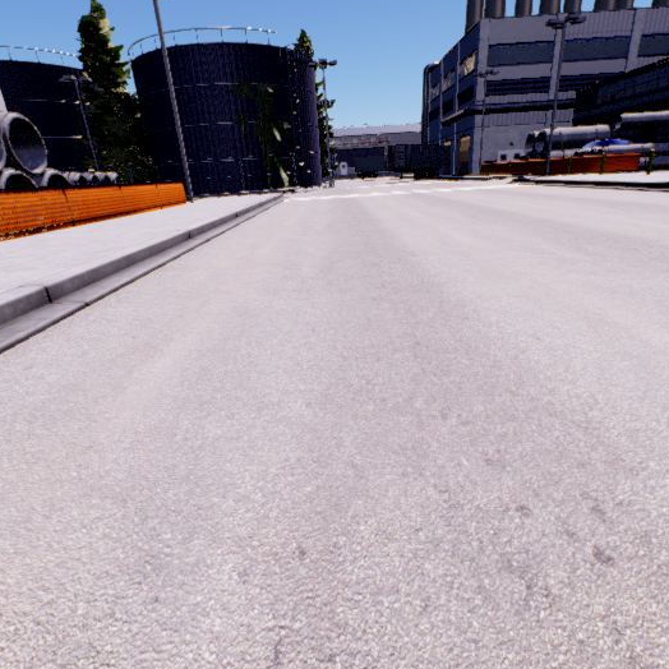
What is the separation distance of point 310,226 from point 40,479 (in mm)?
9783

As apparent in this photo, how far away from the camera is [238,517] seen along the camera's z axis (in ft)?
5.41

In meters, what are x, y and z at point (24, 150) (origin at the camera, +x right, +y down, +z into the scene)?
(-11.46, -6.82, 15.33)

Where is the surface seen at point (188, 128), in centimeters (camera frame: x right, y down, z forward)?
(-1354, -1909, 3826)

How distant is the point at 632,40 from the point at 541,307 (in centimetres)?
5800

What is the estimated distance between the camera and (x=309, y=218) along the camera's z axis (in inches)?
512

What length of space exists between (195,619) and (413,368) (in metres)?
1.92

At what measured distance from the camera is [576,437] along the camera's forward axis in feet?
6.52

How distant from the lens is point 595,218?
358 inches

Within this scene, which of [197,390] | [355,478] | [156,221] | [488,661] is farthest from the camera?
[156,221]

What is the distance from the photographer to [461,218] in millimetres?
10594

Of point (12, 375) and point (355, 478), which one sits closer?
point (355, 478)

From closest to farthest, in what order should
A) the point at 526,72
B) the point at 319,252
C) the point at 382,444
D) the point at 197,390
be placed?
the point at 382,444, the point at 197,390, the point at 319,252, the point at 526,72

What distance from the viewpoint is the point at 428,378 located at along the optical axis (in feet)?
8.68

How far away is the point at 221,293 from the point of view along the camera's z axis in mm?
5021

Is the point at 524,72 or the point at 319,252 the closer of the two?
the point at 319,252

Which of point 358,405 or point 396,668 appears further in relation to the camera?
point 358,405

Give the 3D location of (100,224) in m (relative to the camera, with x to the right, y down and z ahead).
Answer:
(-7.22, -3.40, 12.72)

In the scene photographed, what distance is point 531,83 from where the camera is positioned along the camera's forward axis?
4478cm

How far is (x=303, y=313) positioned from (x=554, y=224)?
23.6ft

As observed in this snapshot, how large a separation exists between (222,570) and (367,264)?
5035mm

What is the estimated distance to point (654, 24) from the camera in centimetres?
4288

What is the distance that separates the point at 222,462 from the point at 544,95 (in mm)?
56163
